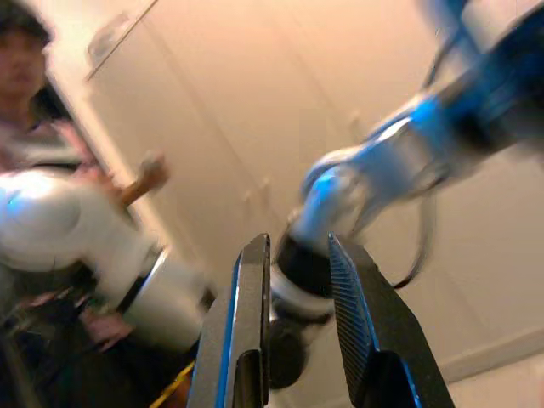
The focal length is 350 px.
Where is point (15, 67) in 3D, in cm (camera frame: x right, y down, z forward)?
(-66.7, -34.6, 90.4)

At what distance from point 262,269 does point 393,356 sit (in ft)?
0.12

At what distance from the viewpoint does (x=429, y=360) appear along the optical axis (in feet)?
0.22

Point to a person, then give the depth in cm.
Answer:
[19,72], 91.0 cm

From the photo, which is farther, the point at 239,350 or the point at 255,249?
the point at 255,249

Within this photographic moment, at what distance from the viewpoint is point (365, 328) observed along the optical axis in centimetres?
7.3

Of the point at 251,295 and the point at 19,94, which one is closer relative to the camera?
the point at 251,295

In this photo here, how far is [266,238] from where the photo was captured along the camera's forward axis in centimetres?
10.4

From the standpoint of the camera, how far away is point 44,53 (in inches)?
36.72

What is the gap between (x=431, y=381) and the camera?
0.202 ft

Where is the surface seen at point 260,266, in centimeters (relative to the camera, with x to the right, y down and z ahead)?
(-0.3, 1.7, 8.8)

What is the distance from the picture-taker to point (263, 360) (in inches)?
2.73

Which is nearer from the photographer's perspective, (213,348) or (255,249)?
(213,348)

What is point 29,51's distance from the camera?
35.76 inches

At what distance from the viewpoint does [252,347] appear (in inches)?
2.67

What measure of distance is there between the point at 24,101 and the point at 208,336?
112.6cm
